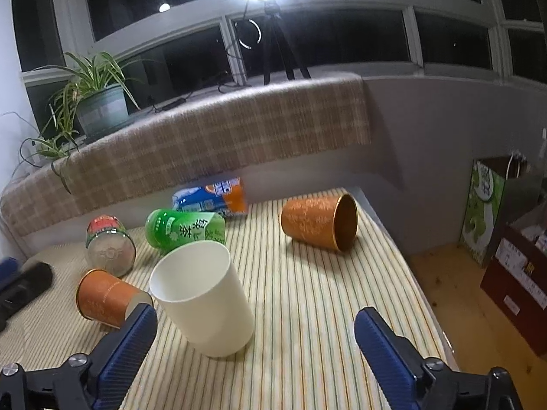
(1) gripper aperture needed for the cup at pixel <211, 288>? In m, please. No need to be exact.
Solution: 0.07
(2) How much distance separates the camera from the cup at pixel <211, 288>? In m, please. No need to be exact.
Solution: 0.20
